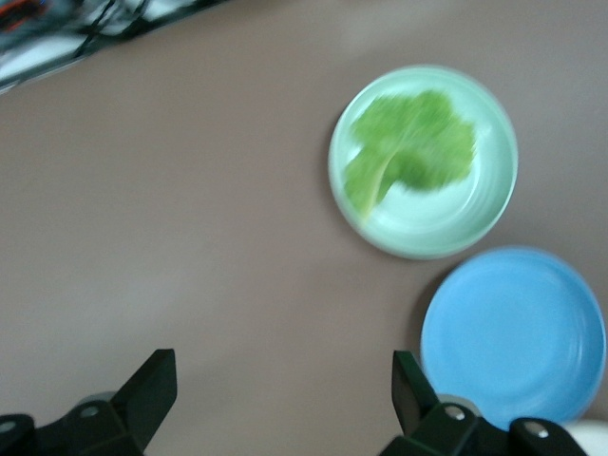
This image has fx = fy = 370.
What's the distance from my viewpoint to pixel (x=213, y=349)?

roughly 398 mm

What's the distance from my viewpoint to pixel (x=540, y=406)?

roughly 397 mm

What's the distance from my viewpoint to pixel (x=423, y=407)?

roughly 113 mm

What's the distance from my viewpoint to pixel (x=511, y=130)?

roughly 417 mm

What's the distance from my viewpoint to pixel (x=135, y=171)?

roughly 401 mm

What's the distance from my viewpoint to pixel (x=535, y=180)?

roughly 416 mm

